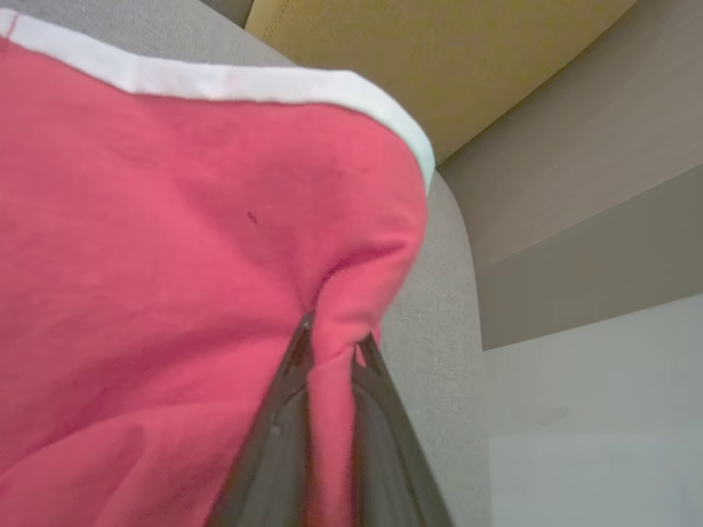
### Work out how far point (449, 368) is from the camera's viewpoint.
28.3 centimetres

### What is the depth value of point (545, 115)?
43.5 centimetres

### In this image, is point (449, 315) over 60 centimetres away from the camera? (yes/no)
No

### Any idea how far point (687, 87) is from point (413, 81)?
24.4 centimetres

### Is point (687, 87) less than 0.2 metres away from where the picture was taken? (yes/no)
No

